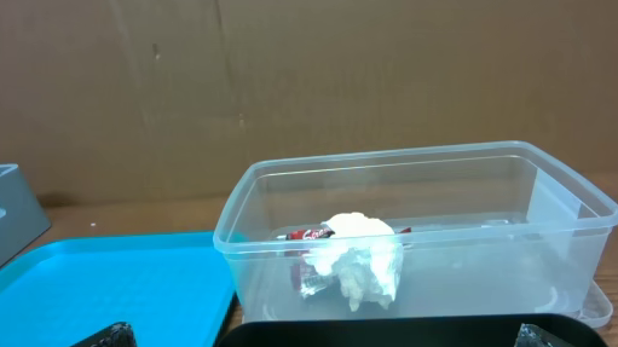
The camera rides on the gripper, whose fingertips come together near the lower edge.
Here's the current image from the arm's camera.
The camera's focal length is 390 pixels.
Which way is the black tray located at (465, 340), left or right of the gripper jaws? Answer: right
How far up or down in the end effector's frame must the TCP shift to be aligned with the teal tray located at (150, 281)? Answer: 7.7 in down
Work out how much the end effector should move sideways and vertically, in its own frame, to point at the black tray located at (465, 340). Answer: 4.2 in right and 5.8 in down
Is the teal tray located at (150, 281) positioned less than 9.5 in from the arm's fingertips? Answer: no
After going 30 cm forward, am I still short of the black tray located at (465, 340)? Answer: no
